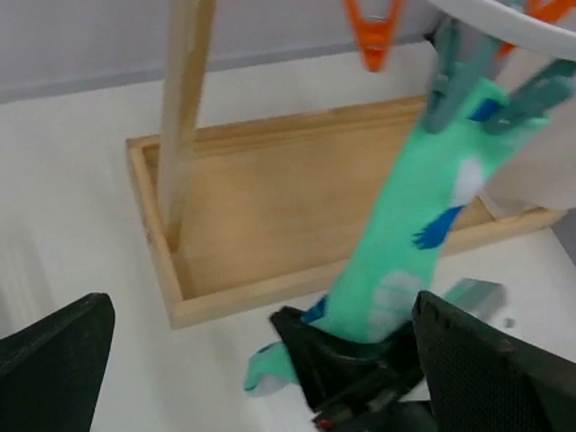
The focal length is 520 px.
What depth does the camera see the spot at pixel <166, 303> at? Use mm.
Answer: Somewhere near 572 mm.
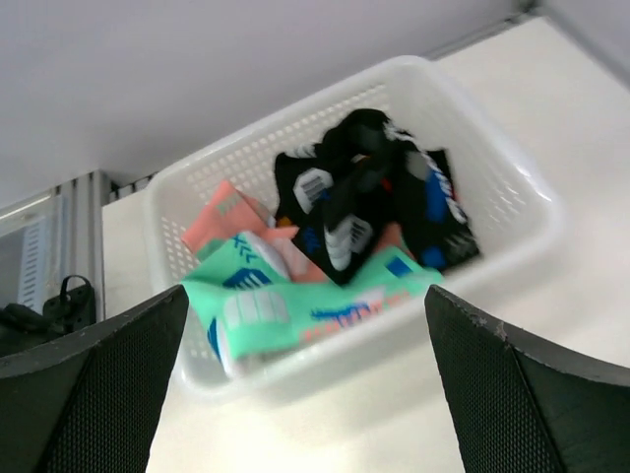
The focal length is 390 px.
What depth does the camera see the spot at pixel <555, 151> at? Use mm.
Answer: Somewhere near 444 mm.
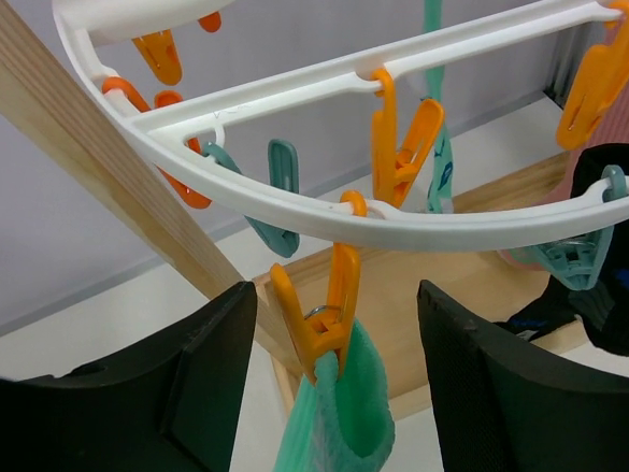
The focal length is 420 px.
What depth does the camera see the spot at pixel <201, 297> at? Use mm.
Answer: Somewhere near 667 mm.
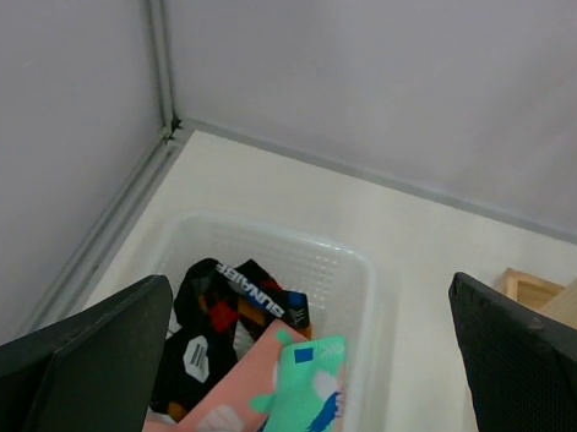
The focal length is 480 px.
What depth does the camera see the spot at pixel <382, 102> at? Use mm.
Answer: Somewhere near 716 mm.
